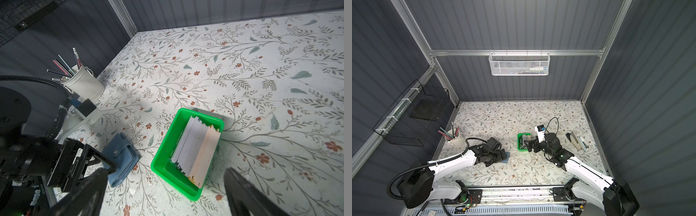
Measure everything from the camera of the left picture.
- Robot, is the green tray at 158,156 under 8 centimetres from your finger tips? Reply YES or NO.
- NO
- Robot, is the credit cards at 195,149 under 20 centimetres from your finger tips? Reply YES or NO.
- YES
